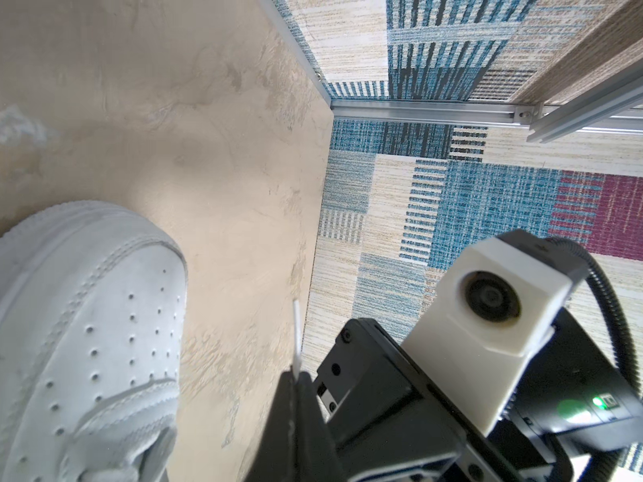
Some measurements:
Prompt: What's the length of the vector from the surface at (x=338, y=123) to the surface at (x=52, y=315)? Give it in metres. Round it.
Response: Straight line: 0.63 meters.

Prompt: Tell me which of the surface at (x=41, y=141) and the surface at (x=402, y=265) sits nearer to the lens.
Response: The surface at (x=41, y=141) is nearer the lens.

Prompt: In terms of distance from the camera, does the surface at (x=448, y=181) exceed the surface at (x=52, y=315)?
Response: Yes

Prompt: Please compute the straight-line distance between the surface at (x=402, y=265) and the surface at (x=41, y=141). Give it in metres. Round it.
Response: Just about 0.62 meters.

